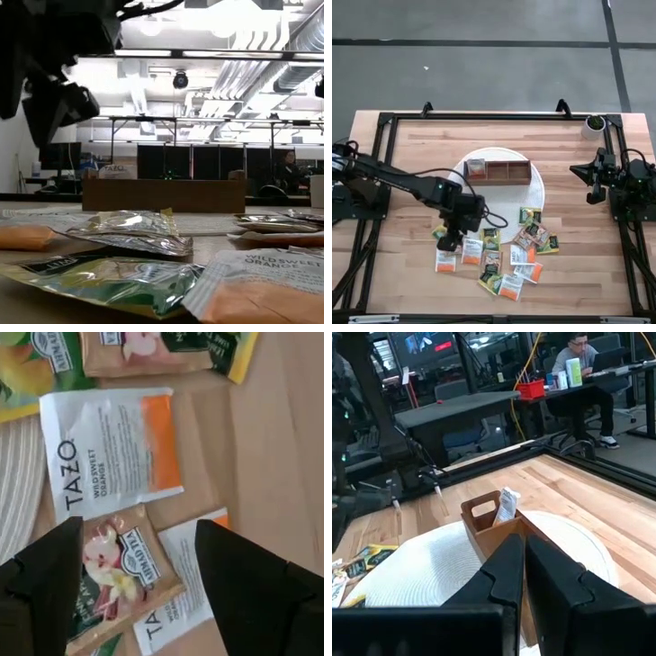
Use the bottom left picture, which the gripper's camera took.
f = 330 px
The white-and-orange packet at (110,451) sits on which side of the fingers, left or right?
Left.
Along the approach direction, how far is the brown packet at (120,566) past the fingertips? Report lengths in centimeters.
6.4 cm.
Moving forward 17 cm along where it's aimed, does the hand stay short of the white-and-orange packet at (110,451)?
No.
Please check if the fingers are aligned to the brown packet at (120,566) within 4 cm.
No.
